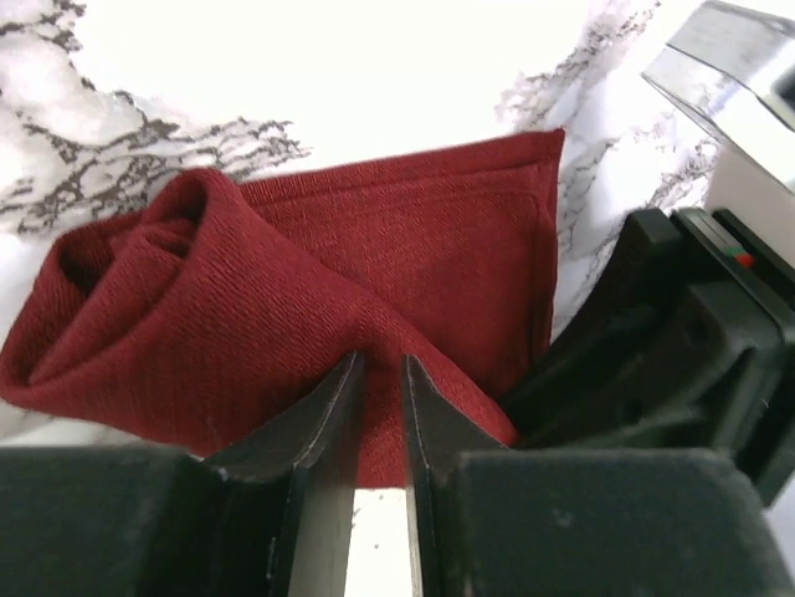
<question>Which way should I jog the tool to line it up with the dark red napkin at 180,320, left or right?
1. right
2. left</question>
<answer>2</answer>
